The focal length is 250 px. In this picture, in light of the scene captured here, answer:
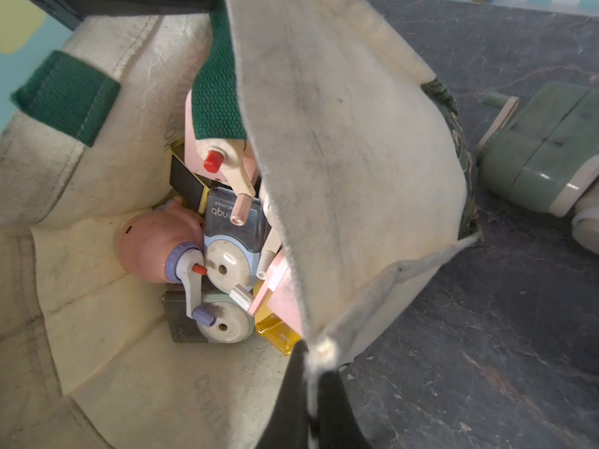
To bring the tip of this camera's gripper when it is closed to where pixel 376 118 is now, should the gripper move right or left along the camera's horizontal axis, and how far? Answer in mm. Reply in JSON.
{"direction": "right", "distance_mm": 30}

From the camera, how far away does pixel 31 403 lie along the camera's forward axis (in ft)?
0.64

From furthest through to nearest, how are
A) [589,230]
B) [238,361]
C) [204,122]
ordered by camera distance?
1. [238,361]
2. [589,230]
3. [204,122]

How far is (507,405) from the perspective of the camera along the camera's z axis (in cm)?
17.2

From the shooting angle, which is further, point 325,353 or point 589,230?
point 589,230

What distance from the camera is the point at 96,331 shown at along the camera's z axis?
9.22 inches

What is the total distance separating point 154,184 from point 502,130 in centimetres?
30.7

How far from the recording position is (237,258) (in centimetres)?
19.0

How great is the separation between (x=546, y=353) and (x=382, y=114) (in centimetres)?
20.0

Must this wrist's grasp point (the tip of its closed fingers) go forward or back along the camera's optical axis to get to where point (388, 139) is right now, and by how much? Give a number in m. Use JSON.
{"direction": "forward", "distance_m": 0.023}

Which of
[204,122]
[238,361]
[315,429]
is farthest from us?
[238,361]

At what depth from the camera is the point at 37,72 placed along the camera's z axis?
13.9cm

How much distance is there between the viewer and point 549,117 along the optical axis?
18.0 cm

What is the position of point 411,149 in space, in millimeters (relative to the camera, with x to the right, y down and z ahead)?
(59, -37, 128)

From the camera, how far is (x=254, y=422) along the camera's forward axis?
0.764ft

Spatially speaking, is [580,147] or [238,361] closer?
[580,147]

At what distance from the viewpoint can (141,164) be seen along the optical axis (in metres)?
0.21

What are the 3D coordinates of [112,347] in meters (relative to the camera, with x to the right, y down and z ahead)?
(-0.170, 0.104, 0.242)

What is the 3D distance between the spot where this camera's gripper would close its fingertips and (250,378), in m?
0.19

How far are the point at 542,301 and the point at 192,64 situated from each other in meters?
0.30

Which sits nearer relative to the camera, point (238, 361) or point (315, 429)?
point (315, 429)

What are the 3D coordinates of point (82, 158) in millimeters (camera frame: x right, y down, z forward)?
(-141, -41, 172)

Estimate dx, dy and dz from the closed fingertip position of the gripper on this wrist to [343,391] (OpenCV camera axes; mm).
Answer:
(7, -3, -22)

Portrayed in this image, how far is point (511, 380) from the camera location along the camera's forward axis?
176 millimetres

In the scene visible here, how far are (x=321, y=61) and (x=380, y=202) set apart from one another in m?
0.06

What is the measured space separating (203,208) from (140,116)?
0.07 metres

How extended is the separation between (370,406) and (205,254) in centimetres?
18.2
